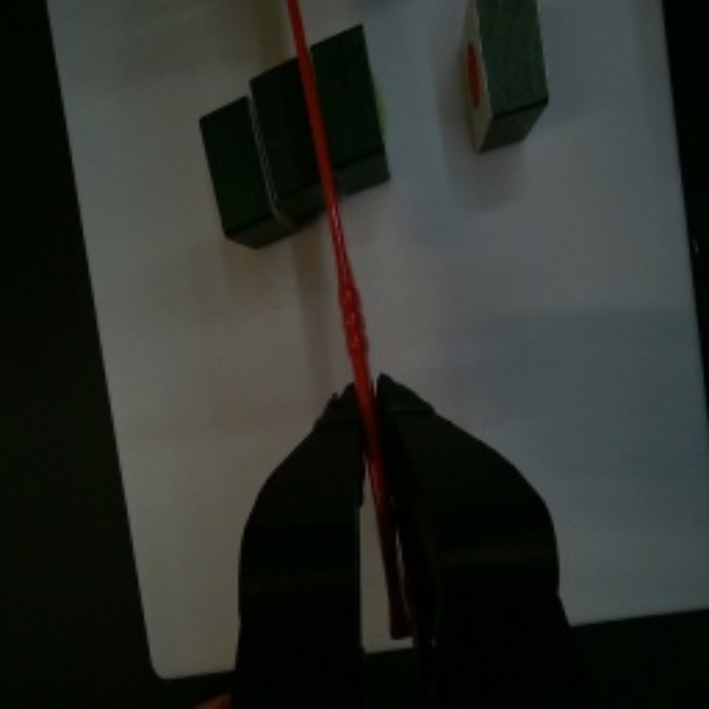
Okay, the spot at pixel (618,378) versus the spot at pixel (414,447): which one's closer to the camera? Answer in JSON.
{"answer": "spot at pixel (414,447)"}
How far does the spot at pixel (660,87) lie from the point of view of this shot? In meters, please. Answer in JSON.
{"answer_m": 0.157}
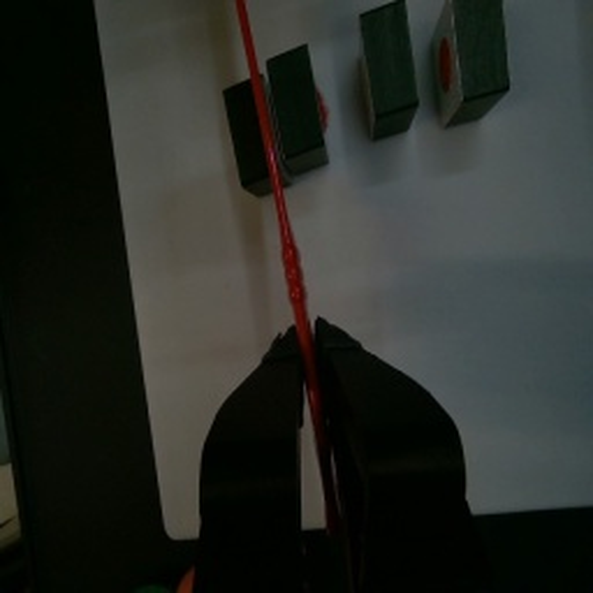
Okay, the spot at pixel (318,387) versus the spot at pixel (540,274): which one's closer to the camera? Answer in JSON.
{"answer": "spot at pixel (318,387)"}
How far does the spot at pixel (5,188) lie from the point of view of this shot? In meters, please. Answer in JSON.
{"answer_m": 0.215}
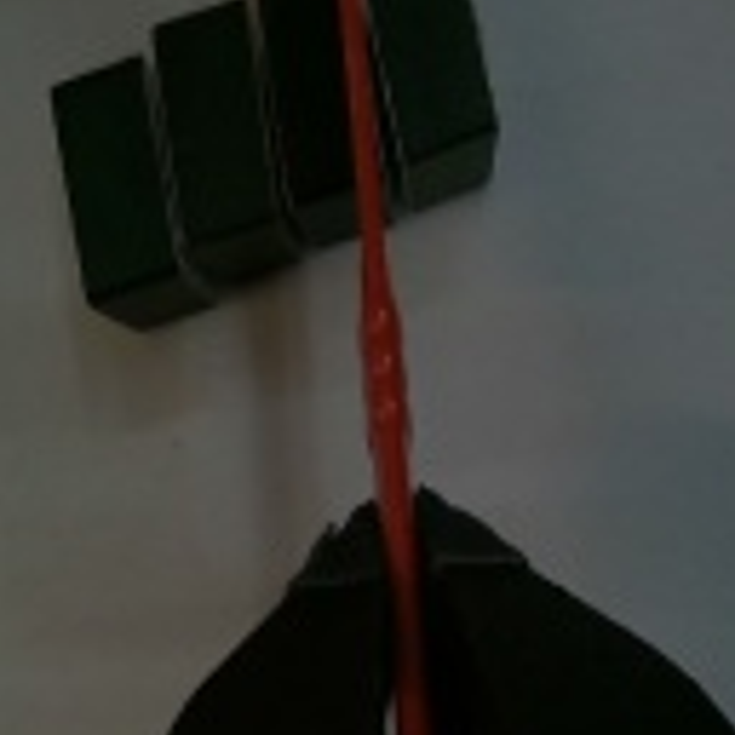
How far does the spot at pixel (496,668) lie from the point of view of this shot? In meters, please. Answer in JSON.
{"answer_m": 0.089}
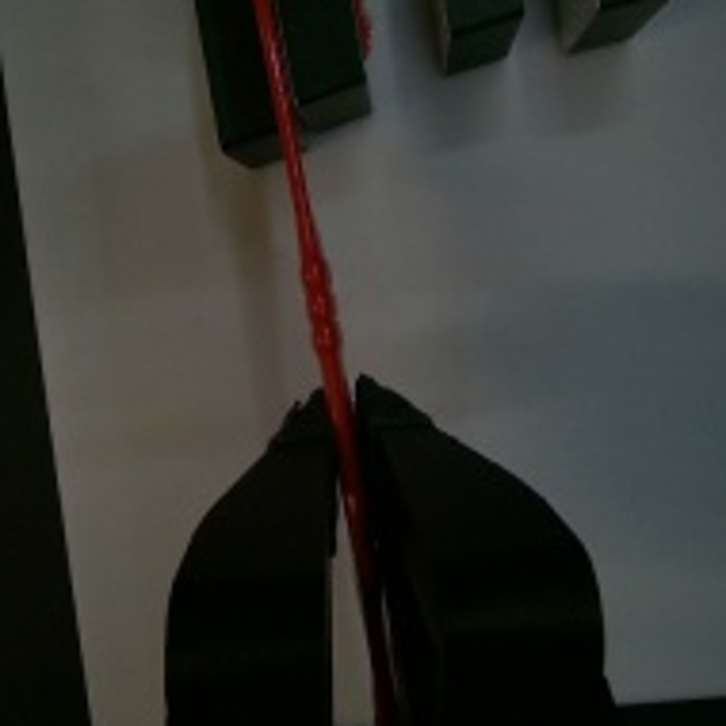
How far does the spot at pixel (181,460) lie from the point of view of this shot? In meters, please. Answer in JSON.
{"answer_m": 0.196}
